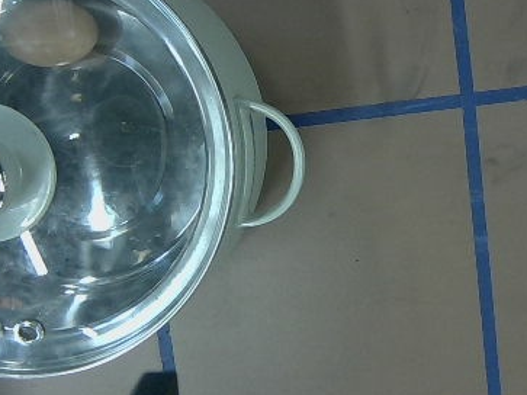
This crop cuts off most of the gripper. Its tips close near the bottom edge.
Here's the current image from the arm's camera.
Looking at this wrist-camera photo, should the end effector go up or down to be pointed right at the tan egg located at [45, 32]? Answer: up
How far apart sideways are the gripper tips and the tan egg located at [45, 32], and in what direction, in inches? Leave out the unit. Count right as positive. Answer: -7.4
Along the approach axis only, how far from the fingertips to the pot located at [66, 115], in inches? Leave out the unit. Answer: 11.2
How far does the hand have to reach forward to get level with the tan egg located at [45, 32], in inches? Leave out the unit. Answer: 10.4
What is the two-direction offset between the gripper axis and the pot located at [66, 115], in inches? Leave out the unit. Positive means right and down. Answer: -7.3, -1.7
